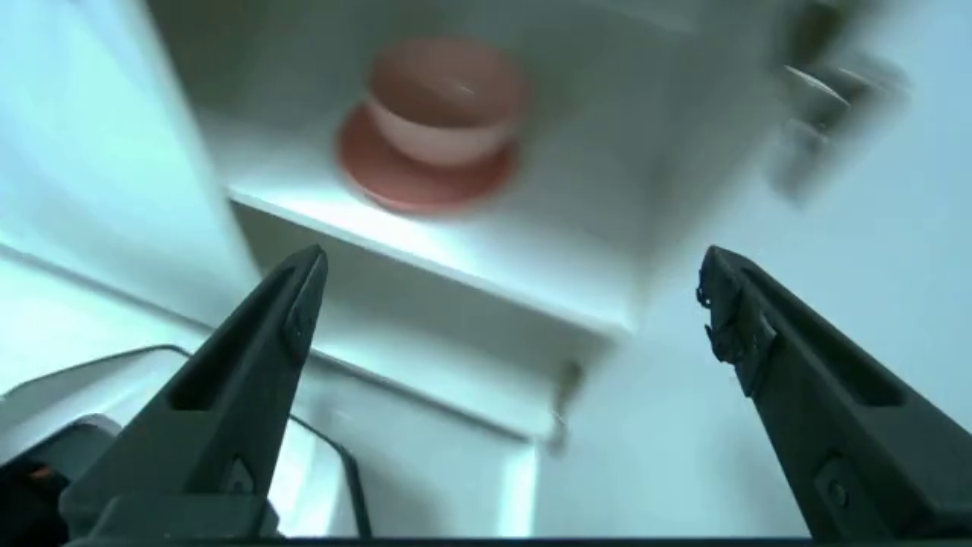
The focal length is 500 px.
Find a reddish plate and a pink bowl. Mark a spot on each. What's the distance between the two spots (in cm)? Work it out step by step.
Reddish plate: pixel (413, 187), depth ≈ 44.3 cm
Pink bowl: pixel (447, 98), depth ≈ 49.0 cm
Offset across the image ≈ 10.1 cm
Depth offset = 49.0 − 44.3 = 4.7 cm
Distance = √(offset across the image² + depth offset²) = √(10.1² + 4.7²) = 11.1 cm
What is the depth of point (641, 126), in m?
0.530
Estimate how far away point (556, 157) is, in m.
0.496
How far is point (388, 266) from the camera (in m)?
0.731
